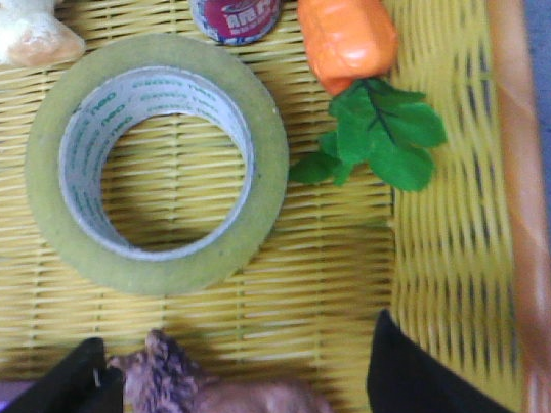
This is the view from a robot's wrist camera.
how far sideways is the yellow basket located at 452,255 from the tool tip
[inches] 3.5 in right
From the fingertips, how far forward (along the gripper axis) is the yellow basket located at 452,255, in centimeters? About 9.6 cm
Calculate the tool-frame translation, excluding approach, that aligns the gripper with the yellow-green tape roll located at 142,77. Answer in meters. 0.042 m left, then 0.057 m up
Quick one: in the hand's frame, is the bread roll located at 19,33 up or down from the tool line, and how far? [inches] 3.0 in up
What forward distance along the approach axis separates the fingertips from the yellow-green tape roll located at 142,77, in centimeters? About 13.1 cm
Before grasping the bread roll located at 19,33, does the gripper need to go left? Yes
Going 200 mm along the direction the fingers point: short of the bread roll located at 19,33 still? No
